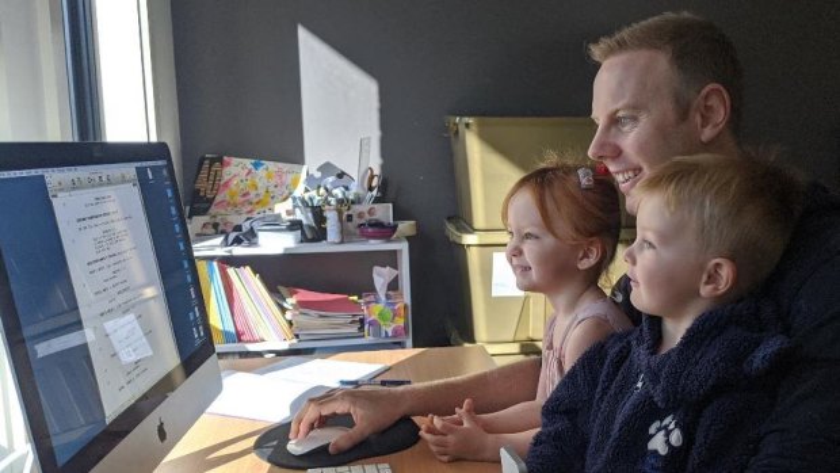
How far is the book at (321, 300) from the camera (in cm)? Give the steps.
Edges: (283, 296), (361, 305)
Real size: about 28.8 cm
Apparent size = sqrt((361 - 283)^2 + (305 - 296)^2) = 79 px
Focal length: about 700 px
Depth = focal length * real size / apparent size = 700 * 28.8 / 79 = 255.2 cm
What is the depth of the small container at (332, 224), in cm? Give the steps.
Edges: (332, 206), (335, 243)
Real size: about 13.3 cm
Apparent size = sqrt((335 - 332)^2 + (243 - 206)^2) = 37 px
Depth = focal length * real size / apparent size = 700 * 13.3 / 37 = 251.6 cm
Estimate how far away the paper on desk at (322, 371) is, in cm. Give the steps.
Edges: (256, 371), (388, 366)
Real size: about 28.1 cm
Apparent size = sqrt((388 - 256)^2 + (371 - 366)^2) = 132 px
Depth = focal length * real size / apparent size = 700 * 28.1 / 132 = 149.0 cm
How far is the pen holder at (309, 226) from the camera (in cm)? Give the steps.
Edges: (310, 206), (310, 241)
Real size: about 13.2 cm
Apparent size = 241 - 206 = 35 px
Depth = focal length * real size / apparent size = 700 * 13.2 / 35 = 264.0 cm
